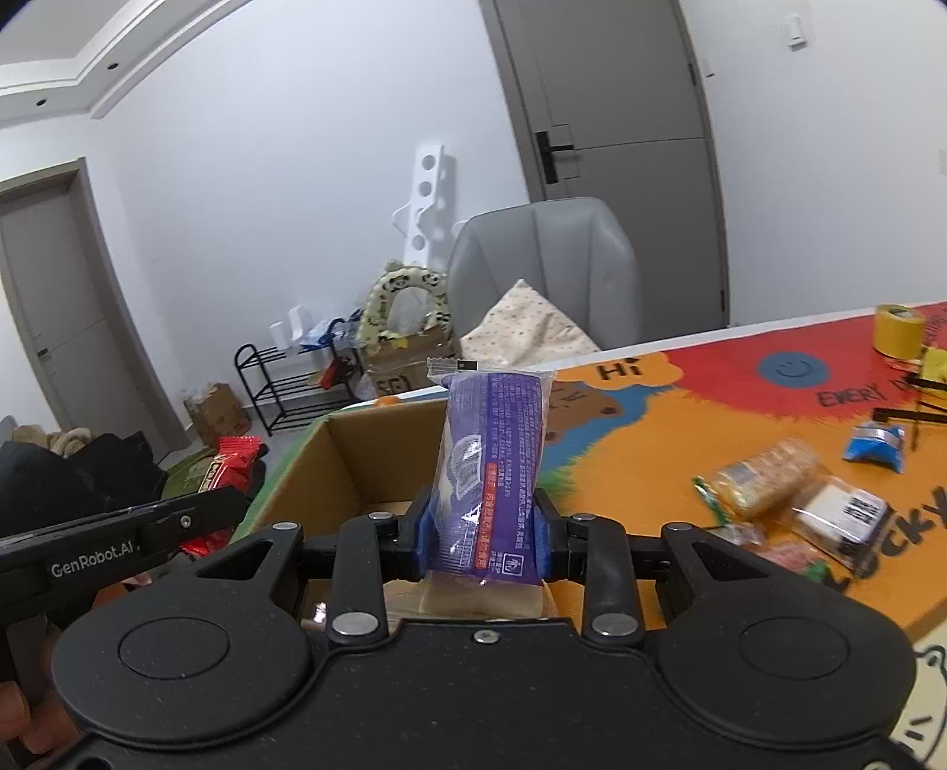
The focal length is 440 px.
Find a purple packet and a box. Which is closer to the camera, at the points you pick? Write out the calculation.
Purple packet: pixel (491, 448), depth ≈ 14.1 cm
Box: pixel (218, 415), depth ≈ 222.0 cm
Depths: 14.1 < 222.0
Closer: purple packet
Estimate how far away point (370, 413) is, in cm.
35.6
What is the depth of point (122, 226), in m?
1.857
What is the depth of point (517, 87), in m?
1.550
